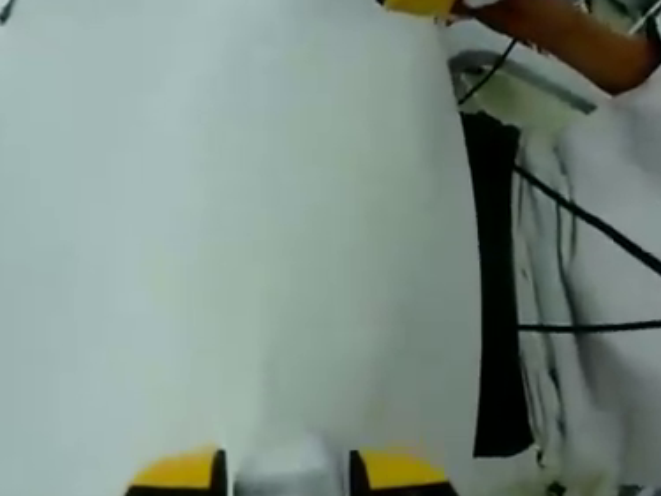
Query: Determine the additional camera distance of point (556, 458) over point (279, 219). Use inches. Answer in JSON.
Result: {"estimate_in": 3.7}
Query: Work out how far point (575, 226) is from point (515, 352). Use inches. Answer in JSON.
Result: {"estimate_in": 4.7}
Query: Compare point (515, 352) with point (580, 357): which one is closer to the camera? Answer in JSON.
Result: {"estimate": "point (580, 357)"}
